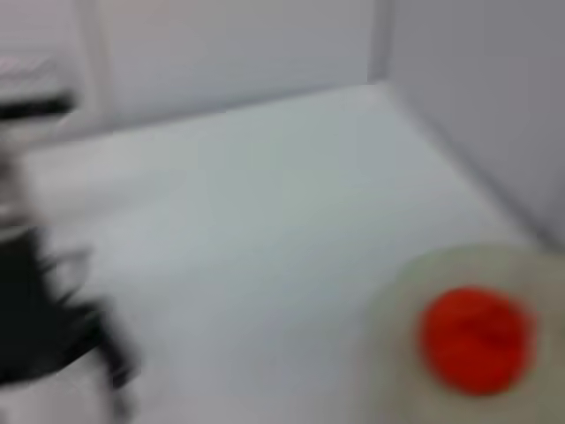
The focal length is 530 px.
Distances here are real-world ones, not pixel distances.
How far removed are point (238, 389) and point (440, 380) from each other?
0.16 meters

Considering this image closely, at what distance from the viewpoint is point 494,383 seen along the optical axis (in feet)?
1.33

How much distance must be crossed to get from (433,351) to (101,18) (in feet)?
1.90

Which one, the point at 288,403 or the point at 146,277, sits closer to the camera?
the point at 288,403

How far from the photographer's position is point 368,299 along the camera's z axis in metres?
0.50

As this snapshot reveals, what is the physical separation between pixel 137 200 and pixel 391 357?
0.34 meters

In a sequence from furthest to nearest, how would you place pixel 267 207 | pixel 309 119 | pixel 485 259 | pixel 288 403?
1. pixel 309 119
2. pixel 267 207
3. pixel 485 259
4. pixel 288 403

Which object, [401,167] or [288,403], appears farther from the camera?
[401,167]

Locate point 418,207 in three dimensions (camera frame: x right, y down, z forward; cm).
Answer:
(14.2, -0.7, 58.8)

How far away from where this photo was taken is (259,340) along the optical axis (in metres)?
0.47

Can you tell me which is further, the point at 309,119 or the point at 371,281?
the point at 309,119

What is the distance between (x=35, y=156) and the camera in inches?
27.91

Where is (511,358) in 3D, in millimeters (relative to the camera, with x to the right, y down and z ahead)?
(166, 108, 401)

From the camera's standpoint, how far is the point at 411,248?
54.1cm

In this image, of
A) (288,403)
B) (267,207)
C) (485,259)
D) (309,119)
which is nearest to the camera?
(288,403)

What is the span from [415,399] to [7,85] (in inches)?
25.07

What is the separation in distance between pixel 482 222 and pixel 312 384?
259 millimetres

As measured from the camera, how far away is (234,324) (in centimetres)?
48.4

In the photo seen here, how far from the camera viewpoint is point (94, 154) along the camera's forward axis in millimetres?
703

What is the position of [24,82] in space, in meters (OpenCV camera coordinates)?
(-0.351, -0.174, 0.717)

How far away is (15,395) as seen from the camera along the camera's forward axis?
444 mm

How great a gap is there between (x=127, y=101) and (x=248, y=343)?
1.525 feet

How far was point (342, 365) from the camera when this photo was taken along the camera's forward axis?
1.466 feet
